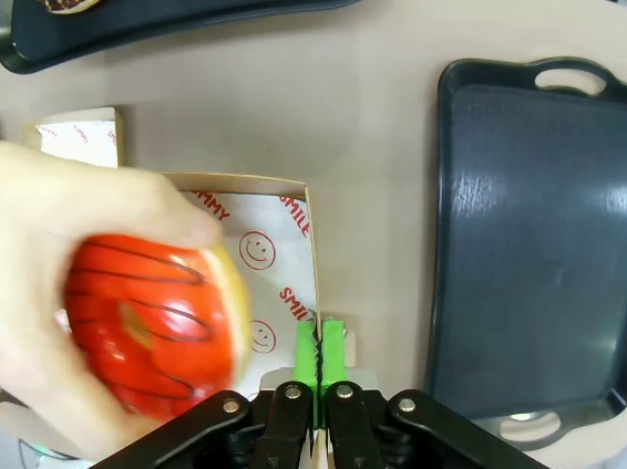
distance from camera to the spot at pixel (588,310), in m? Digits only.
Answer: 0.360
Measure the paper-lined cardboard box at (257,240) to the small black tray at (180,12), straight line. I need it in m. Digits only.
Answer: 0.288
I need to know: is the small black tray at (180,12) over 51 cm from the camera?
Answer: Nope.
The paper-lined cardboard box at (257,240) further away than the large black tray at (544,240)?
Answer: Nope.
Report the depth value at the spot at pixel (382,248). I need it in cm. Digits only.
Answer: 36.3
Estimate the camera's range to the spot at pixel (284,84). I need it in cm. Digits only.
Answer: 33.9
